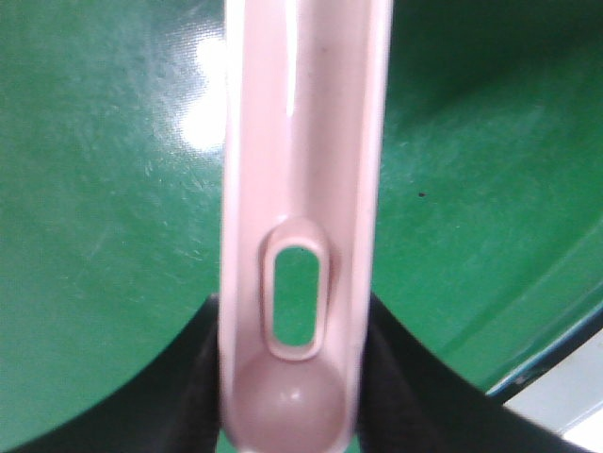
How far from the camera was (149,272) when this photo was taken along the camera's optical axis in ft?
0.808

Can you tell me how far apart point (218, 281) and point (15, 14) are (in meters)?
0.148

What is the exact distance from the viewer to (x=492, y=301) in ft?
0.736

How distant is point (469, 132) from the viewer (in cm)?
18.2

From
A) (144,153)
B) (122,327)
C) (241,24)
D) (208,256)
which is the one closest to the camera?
(241,24)

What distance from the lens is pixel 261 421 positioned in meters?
0.091

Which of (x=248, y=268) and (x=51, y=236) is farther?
(x=51, y=236)

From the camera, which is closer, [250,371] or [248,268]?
[250,371]

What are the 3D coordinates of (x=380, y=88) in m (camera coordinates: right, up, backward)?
(0.019, 0.026, -0.101)

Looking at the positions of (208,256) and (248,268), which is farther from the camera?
(208,256)

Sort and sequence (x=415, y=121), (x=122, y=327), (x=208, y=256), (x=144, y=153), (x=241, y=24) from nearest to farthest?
(x=241, y=24)
(x=415, y=121)
(x=144, y=153)
(x=208, y=256)
(x=122, y=327)

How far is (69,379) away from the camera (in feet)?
1.007

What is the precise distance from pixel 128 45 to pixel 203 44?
31mm

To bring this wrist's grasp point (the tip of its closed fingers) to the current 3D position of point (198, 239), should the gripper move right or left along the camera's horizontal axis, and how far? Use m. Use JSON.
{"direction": "left", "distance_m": 0.046}

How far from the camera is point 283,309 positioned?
228mm

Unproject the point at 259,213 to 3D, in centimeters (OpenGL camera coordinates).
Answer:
(-0.7, -0.1, -10.7)

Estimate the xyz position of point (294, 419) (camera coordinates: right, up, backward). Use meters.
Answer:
(0.001, -0.043, -0.096)

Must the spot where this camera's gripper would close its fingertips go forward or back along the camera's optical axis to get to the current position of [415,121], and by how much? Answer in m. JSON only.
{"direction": "forward", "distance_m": 0.063}

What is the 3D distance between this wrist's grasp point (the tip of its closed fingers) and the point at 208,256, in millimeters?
123

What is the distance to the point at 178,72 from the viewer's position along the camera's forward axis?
18.9 centimetres

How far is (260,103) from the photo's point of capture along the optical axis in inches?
4.15

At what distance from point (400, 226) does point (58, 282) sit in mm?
187

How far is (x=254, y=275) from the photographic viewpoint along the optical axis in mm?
104

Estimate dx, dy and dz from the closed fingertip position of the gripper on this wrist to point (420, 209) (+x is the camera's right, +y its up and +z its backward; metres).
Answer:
(0.057, 0.030, -0.082)

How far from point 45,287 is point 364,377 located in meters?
0.237

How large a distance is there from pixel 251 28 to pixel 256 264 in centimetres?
5.1

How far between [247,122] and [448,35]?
0.328ft
